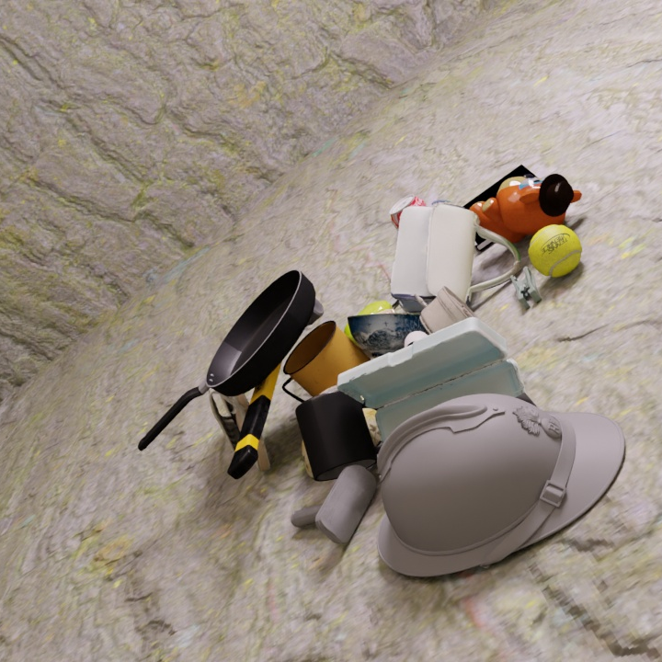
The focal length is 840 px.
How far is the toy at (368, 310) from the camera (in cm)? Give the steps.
Edges: (346, 335), (387, 301)
Physical size ≈ 8.2 cm
Size in the image = sqrt((387 - 346)^2 + (335 - 301)^2) = 53 px
Depth = focal length * physical size / size in the image = 840 * 8.2 / 53 = 130.0 cm
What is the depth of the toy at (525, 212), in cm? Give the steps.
Edges: (484, 228), (578, 190)
Physical size ≈ 14.4 cm
Size in the image = sqrt((578 - 484)^2 + (228 - 190)^2) = 101 px
Depth = focal length * physical size / size in the image = 840 * 14.4 / 101 = 119.8 cm
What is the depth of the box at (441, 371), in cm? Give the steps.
Edges: (338, 390), (502, 337)
Physical size ≈ 18.8 cm
Size in the image = sqrt((502 - 338)^2 + (390 - 337)^2) = 172 px
Depth = focal length * physical size / size in the image = 840 * 18.8 / 172 = 91.8 cm
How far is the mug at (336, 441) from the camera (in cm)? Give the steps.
Edges: (310, 398), (336, 478)
Physical size ≈ 10.1 cm
Size in the image = sqrt((336 - 310)^2 + (478 - 398)^2) = 84 px
Depth = focal length * physical size / size in the image = 840 * 10.1 / 84 = 101.0 cm
